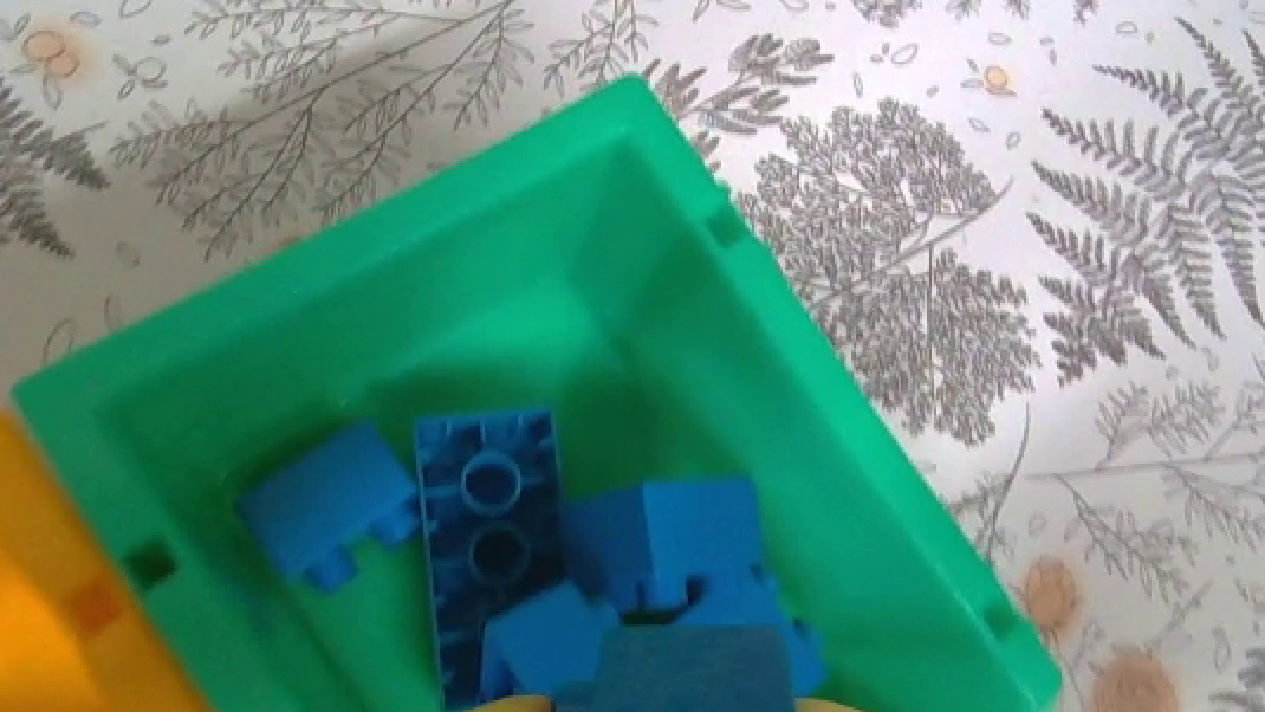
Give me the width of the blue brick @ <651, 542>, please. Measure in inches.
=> approx. 1.0 in
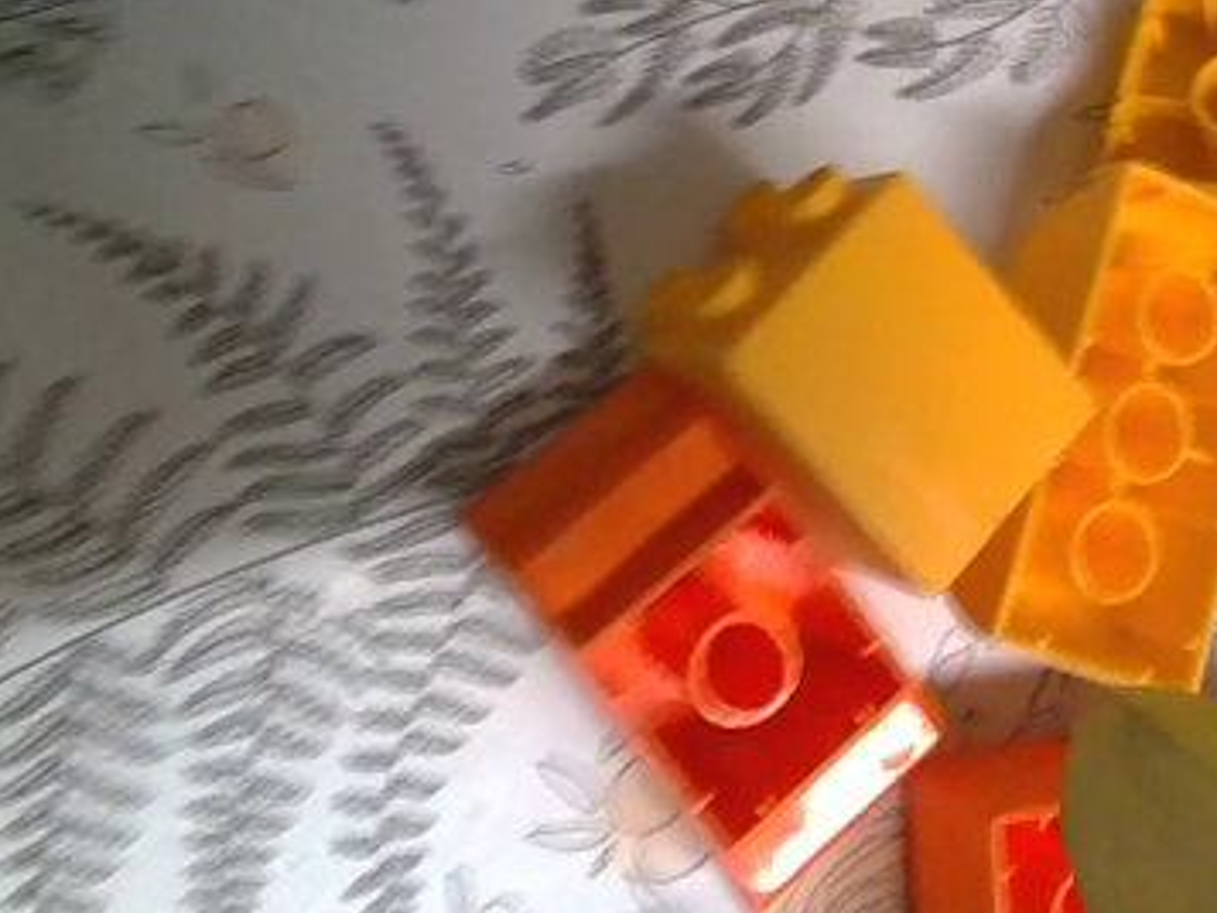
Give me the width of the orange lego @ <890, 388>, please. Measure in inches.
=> approx. 1.3 in
